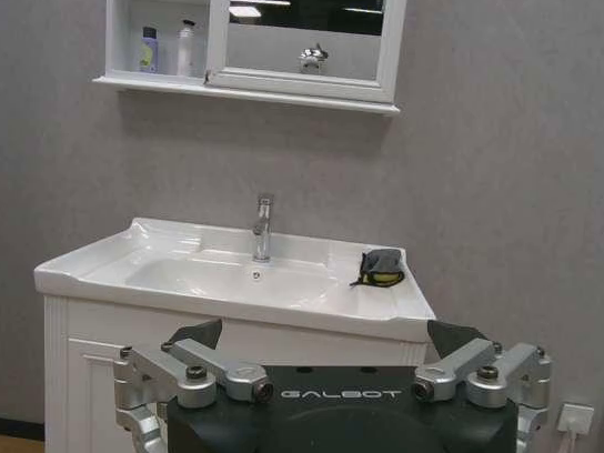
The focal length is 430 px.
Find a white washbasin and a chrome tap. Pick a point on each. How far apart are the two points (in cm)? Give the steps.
White washbasin: pixel (160, 264), depth ≈ 110.6 cm
Chrome tap: pixel (261, 230), depth ≈ 109.6 cm
Gap across the image ≈ 27.5 cm
Depth gap = 110.6 − 109.6 = 1.0 cm
Total distance = √(gap across the image² + depth gap²) = √(27.5² + 1.0²) = 27.5 cm
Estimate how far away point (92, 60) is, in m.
1.197
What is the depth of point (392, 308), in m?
0.918
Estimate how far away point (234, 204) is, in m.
1.242
